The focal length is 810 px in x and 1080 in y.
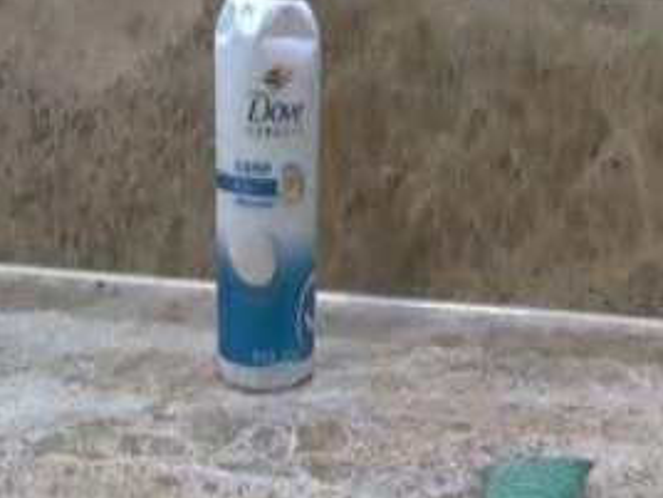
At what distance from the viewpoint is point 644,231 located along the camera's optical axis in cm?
39.0

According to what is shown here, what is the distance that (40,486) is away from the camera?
0.267 meters

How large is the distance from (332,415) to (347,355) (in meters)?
0.049

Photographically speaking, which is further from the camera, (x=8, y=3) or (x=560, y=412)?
(x=8, y=3)

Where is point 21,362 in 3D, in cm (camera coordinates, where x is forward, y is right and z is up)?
(34.7, -12.1, -3.5)

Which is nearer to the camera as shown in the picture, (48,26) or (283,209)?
(283,209)

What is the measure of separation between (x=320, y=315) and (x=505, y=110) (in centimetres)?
11.8

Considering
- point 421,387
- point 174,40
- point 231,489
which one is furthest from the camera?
point 174,40

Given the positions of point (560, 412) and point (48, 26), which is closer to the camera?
point (560, 412)

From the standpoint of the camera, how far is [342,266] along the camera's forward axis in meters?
0.417

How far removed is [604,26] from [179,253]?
23.0 centimetres

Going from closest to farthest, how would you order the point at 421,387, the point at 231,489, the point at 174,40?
the point at 231,489 < the point at 421,387 < the point at 174,40

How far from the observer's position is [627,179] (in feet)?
1.273

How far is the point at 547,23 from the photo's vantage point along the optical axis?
0.384 meters

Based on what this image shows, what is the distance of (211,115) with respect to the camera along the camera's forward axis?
0.419m

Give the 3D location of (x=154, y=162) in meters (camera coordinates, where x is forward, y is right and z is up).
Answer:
(0.428, -0.085, 0.032)

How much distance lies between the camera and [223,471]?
0.273m

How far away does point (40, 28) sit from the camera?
427mm

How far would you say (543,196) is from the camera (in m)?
0.396

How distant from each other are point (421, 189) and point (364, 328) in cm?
6.2

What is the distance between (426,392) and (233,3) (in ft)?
0.438

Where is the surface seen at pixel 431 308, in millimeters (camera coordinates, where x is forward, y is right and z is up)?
(409, 52, -23)

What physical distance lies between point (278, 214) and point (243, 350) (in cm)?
4.3
